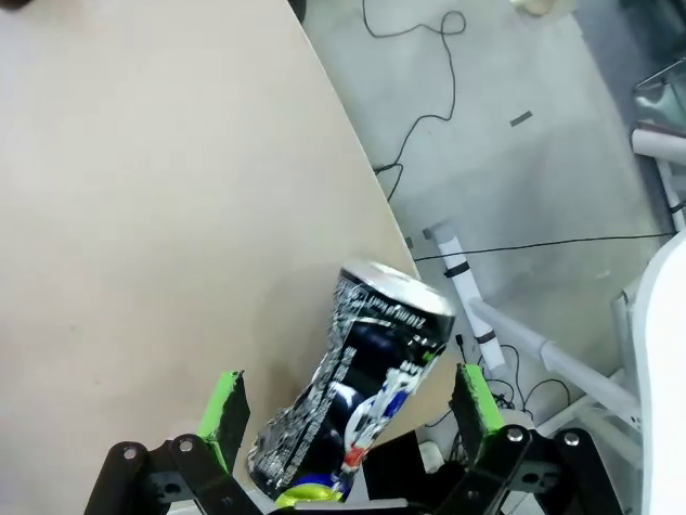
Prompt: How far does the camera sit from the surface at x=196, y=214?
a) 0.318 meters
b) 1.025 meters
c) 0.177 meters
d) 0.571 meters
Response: c) 0.177 meters

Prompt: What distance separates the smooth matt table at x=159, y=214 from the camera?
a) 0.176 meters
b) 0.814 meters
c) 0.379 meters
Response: a) 0.176 meters

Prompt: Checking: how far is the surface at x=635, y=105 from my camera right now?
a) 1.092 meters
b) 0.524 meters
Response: a) 1.092 meters

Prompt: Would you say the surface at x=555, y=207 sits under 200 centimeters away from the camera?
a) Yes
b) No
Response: a) Yes

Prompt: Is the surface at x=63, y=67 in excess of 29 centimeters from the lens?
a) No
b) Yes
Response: a) No

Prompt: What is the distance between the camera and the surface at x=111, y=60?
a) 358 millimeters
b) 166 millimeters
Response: b) 166 millimeters

